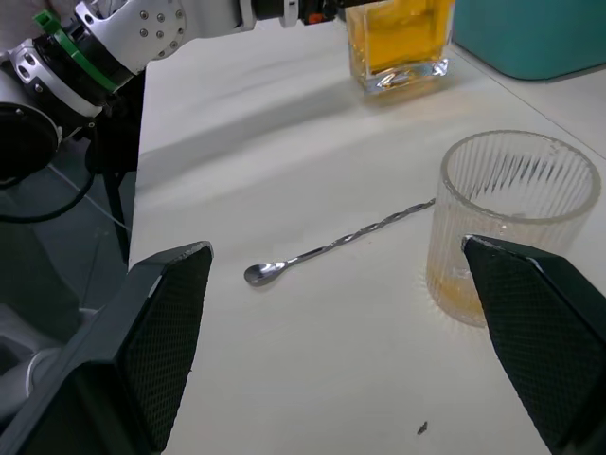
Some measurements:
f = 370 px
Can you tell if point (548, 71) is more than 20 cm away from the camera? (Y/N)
Y
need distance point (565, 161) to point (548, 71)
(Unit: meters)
0.252 m
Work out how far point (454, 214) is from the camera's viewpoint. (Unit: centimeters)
17.7 cm
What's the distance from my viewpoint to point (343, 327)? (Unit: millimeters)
231 mm
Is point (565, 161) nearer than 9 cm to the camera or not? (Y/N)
N
